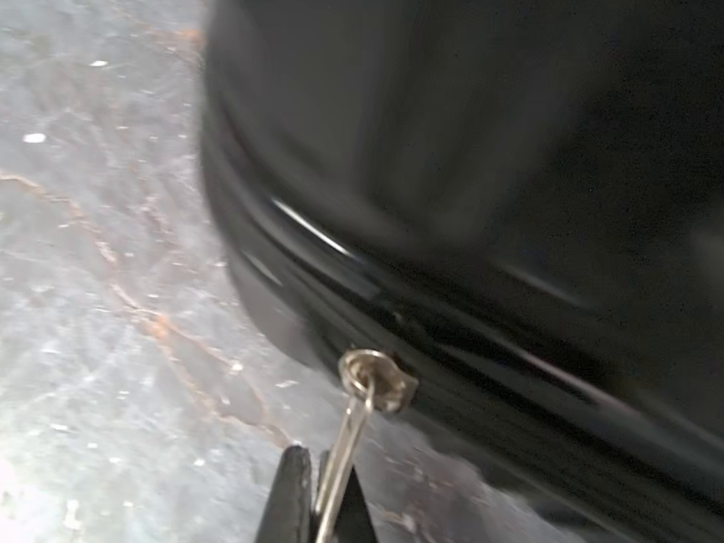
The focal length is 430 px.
**Question:** Is the spot at column 87, row 142 further away from the camera than the spot at column 251, row 538? Reply YES or NO.
**Answer:** YES

**Question:** From this vantage point, how far off is the spot at column 283, row 373? Tell me briefly.
**Answer:** The depth is 18.0 centimetres.

**Question:** Of the spot at column 73, row 43 and the spot at column 198, row 412, is the latter farther from the camera? Reply YES or NO.
**Answer:** NO

**Question:** Looking at this photo, what's the depth of the spot at column 385, row 440? Tell me briefly.
**Answer:** Roughly 17.9 centimetres from the viewpoint.

